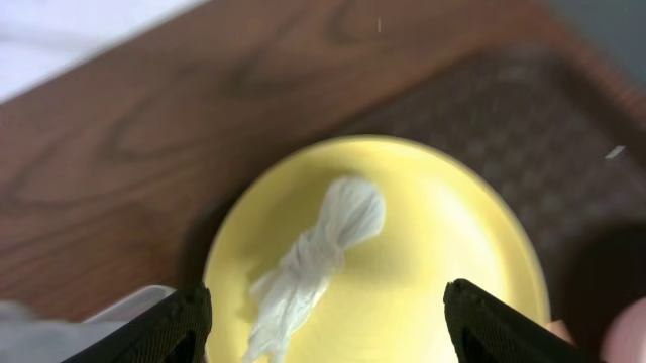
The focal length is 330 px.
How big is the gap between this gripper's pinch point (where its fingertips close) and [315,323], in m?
0.111

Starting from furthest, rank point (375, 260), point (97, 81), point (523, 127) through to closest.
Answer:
point (97, 81)
point (523, 127)
point (375, 260)

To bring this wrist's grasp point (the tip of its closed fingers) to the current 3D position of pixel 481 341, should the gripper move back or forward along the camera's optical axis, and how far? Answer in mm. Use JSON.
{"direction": "back", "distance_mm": 18}

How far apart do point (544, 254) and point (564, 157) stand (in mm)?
67

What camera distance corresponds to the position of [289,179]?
210mm

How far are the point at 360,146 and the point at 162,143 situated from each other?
0.152 meters

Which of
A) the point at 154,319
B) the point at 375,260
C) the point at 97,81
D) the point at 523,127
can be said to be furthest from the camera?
the point at 97,81

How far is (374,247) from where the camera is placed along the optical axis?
0.203 meters

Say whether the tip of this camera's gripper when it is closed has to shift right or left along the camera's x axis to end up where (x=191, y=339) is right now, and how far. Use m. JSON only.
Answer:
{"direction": "left", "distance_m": 0.034}

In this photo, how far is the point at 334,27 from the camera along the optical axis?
26.7cm

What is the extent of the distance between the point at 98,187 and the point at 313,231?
172 mm

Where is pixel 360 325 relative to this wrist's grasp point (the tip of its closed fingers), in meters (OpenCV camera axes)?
(0.022, 0.050, 0.097)

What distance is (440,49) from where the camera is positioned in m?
0.249

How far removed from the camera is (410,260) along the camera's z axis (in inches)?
7.84

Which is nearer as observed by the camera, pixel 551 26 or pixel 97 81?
pixel 551 26

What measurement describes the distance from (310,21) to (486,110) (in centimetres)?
15.6

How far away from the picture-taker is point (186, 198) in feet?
0.762

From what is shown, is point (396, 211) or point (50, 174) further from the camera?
point (50, 174)

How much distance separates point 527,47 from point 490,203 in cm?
13.6

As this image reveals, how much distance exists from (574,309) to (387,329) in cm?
10.7

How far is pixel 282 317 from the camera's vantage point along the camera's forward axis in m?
0.176

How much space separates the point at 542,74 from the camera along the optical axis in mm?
233

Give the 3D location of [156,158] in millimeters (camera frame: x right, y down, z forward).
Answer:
(-126, -17, 244)

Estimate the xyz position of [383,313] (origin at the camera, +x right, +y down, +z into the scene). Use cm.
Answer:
(3.4, 7.7, 19.3)

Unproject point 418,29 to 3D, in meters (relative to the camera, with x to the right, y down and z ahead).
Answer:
(0.073, -0.121, 0.258)

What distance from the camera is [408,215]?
0.204 meters

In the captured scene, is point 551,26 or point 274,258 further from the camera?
point 551,26
